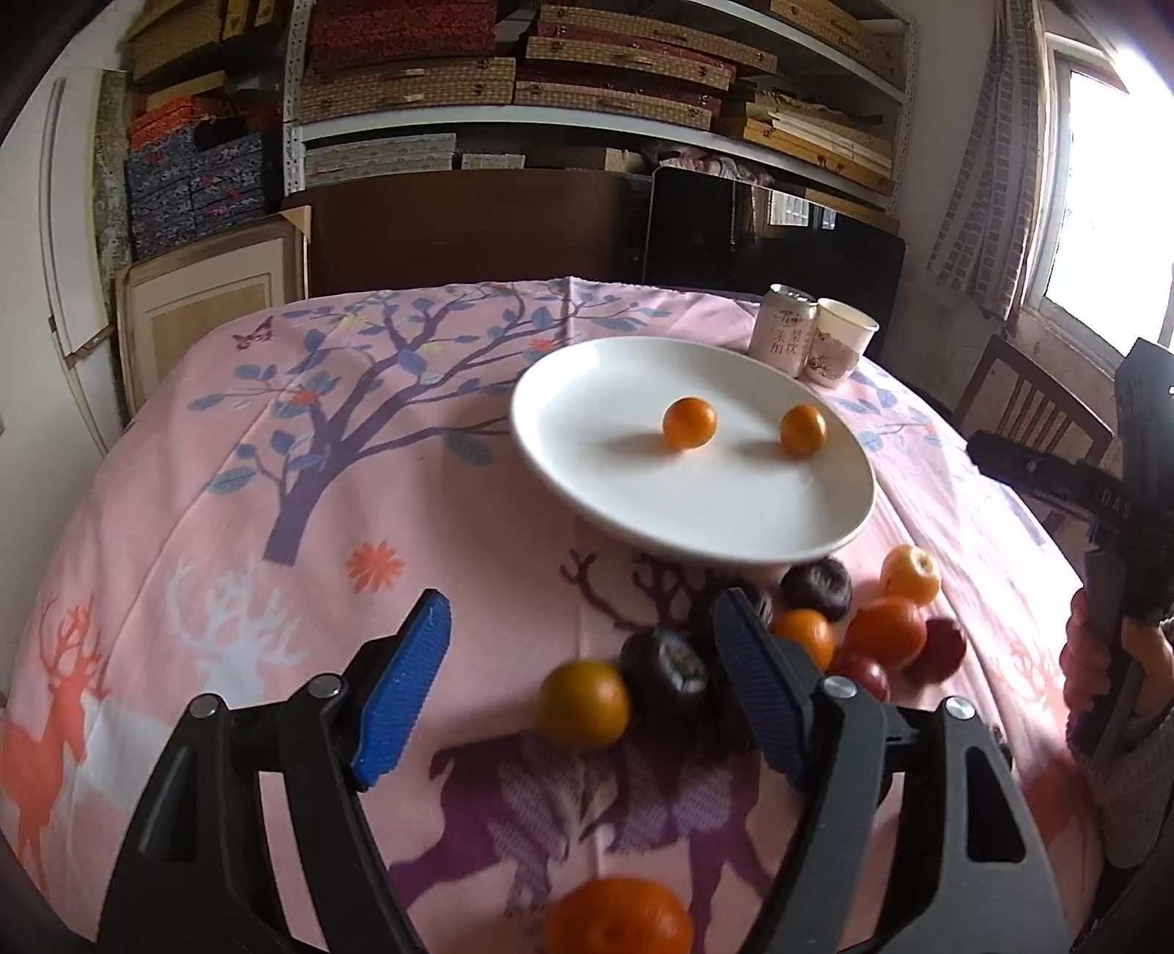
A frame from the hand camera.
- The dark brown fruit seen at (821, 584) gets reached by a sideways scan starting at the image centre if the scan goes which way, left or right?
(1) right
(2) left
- 1
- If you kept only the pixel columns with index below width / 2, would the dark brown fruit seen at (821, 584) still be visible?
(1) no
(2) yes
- 1
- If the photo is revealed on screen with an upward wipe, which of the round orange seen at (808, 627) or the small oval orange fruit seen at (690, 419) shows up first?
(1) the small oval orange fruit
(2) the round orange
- 2
